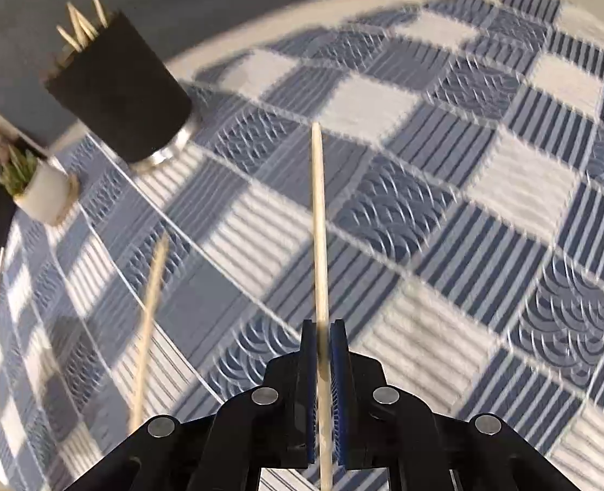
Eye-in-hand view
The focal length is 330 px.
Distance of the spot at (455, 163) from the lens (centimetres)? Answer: I'd estimate 22.6 centimetres.
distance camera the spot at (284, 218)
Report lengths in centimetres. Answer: Its depth is about 25.6 centimetres.
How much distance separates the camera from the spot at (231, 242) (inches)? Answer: About 10.4 inches.
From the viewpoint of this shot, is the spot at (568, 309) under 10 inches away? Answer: Yes
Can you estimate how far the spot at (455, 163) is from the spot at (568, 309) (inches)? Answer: About 5.3 inches, straight-line.
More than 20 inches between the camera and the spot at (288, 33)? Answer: No
